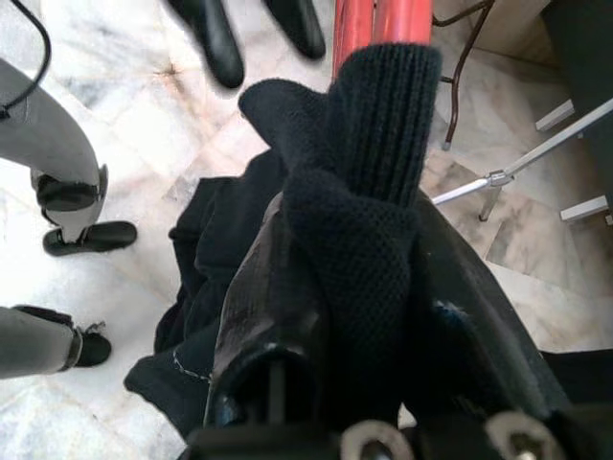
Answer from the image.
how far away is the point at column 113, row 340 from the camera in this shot Approximately 31.4 in.
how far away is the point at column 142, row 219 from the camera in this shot Approximately 35.6 in.
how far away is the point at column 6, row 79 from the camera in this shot Approximately 13.7 in.
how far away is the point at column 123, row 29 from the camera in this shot Approximately 41.9 in.
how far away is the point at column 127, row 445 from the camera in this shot Approximately 29.5 in.
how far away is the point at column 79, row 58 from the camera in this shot Approximately 39.1 in.
